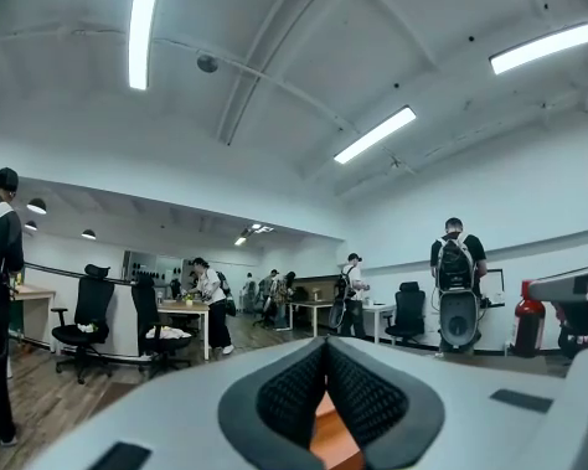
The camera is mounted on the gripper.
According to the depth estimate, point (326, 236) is 3.8 m from the camera.
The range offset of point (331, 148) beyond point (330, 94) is 1.0 m.
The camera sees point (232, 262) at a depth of 5.3 m.
